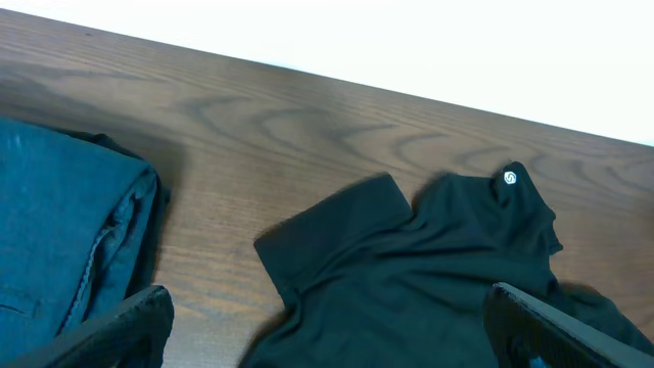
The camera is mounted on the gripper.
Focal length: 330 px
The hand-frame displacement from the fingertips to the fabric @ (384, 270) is 6.9 cm right, 21.1 cm down and 25.9 cm forward.
